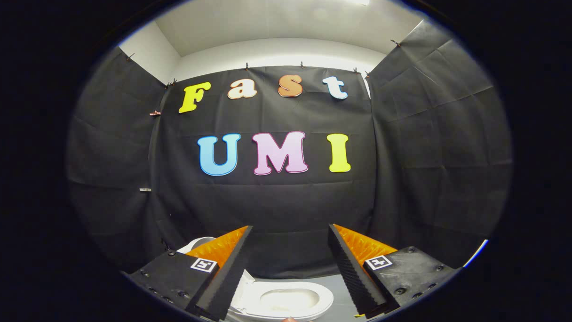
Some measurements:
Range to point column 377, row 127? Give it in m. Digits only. 1.057
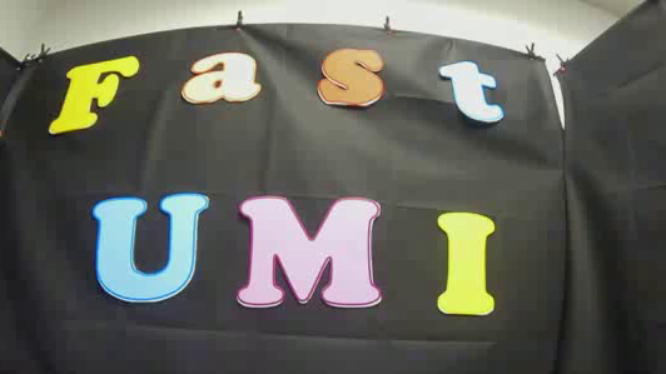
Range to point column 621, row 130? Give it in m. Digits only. 0.998
